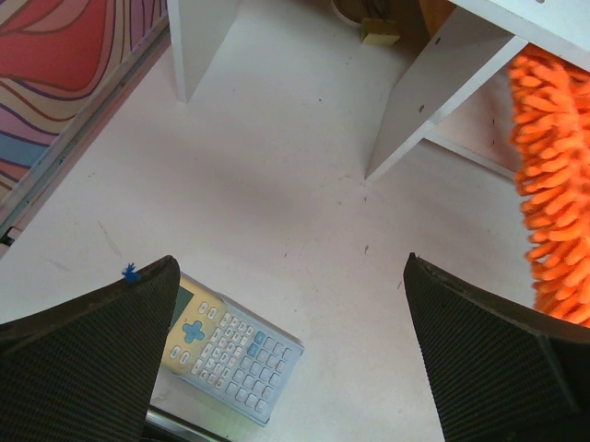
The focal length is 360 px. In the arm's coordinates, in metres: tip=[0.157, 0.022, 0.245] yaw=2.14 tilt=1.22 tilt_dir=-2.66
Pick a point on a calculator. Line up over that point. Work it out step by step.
Calculator: pixel (222, 349)
Spot straight below the gripper: (238, 310)
Gap right in the image ≈ -0.013 m
Gap up in the image ≈ -0.037 m
Image right, in the arm's axes = (cos(yaw), sin(yaw)) = (cos(2.14), sin(2.14)) = (-0.539, 0.842)
Image up, in the arm's axes = (-sin(yaw), cos(yaw)) = (-0.842, -0.539)
Move = gap right · image right + gap up · image up = -0.013 · (-0.539, 0.842) + (-0.037) · (-0.842, -0.539) = (0.038, 0.009) m
Goal = tip + move = (0.157, 0.022) + (0.038, 0.009) = (0.195, 0.031) m
Length of the move = √(0.038² + 0.009²) = 0.039 m
Lined up before moving (within 0.02 m)? 0.039 ≥ 0.02, so no
